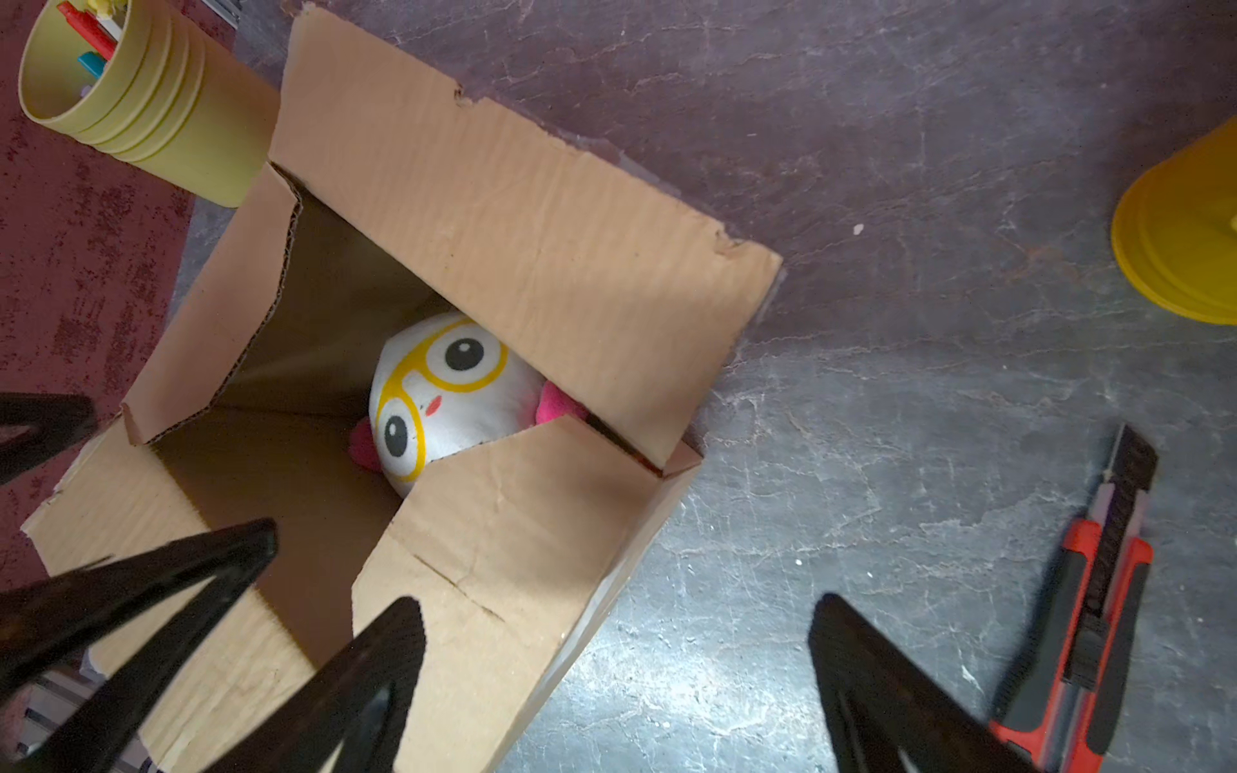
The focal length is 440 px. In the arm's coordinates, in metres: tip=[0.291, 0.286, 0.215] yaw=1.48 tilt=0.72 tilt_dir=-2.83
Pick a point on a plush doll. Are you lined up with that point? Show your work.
Plush doll: pixel (457, 393)
Where the gripper would land if lowered vertically: (707, 515)
Offset right in the image ≈ -0.125 m
Offset up in the image ≈ 0.069 m
Image right, in the arm's axes = (cos(yaw), sin(yaw)) = (cos(1.48), sin(1.48)) = (0.091, 0.996)
Image up, in the arm's axes = (-sin(yaw), cos(yaw)) = (-0.996, 0.091)
Move = offset right × image right + offset up × image up = -0.125 × (0.091, 0.996) + 0.069 × (-0.996, 0.091) = (-0.080, -0.118) m
Goal = tip + move = (0.291, 0.286) + (-0.080, -0.118) = (0.211, 0.168) m
Length of the move = √((-0.080)² + (-0.118)²) = 0.143 m
Lined up (within 0.02 m)? 0.143 ≥ 0.02, so no
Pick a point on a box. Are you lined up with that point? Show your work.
Box: pixel (419, 197)
Where the gripper would land if lowered vertically: (707, 515)
Offset right in the image ≈ -0.083 m
Offset up in the image ≈ 0.126 m
Image right, in the arm's axes = (cos(yaw), sin(yaw)) = (cos(1.48), sin(1.48)) = (0.091, 0.996)
Image up, in the arm's axes = (-sin(yaw), cos(yaw)) = (-0.996, 0.091)
Move = offset right × image right + offset up × image up = -0.083 × (0.091, 0.996) + 0.126 × (-0.996, 0.091) = (-0.133, -0.071) m
Goal = tip + move = (0.291, 0.286) + (-0.133, -0.071) = (0.158, 0.215) m
Length of the move = √((-0.133)² + (-0.071)²) = 0.151 m
Lined up (within 0.02 m)? 0.151 ≥ 0.02, so no
